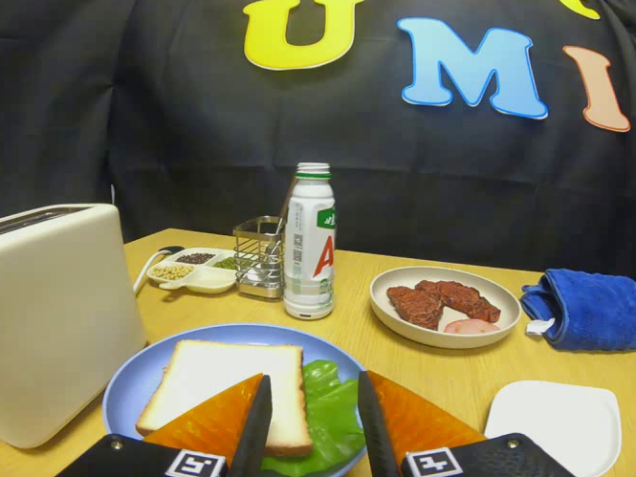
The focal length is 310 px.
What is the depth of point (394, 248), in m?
0.700
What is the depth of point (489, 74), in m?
0.519
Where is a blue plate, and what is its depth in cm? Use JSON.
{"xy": [133, 394], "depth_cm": 19.8}
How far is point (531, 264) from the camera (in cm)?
63.6
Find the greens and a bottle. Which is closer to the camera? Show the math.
Greens: at (332, 419), depth ~ 17.8 cm
Bottle: at (310, 246), depth ~ 35.6 cm
Compare the depths: 17.8 < 35.6
Closer to the camera: greens
